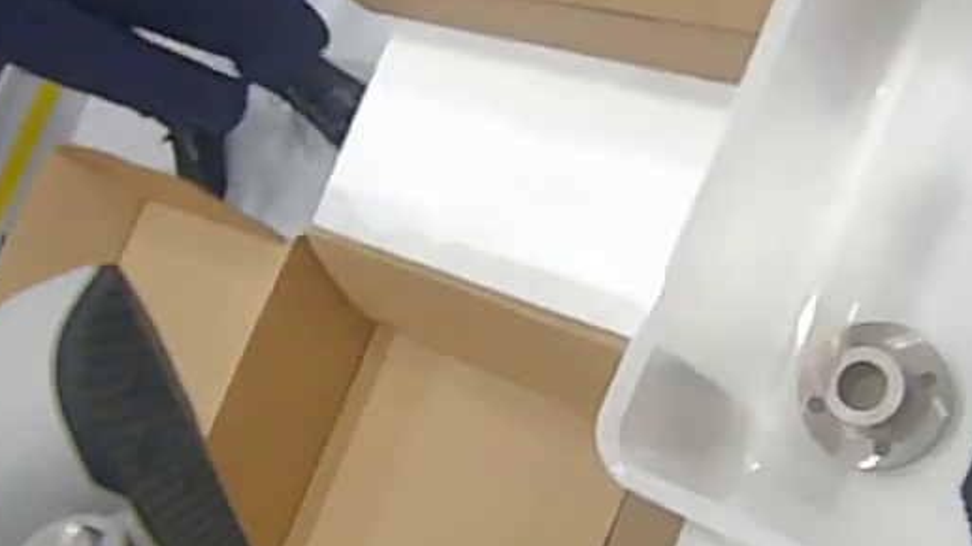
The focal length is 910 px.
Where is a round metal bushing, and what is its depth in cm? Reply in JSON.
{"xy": [884, 401], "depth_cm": 32.7}
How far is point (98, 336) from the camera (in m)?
0.100
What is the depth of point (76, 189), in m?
0.562
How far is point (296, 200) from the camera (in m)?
1.453
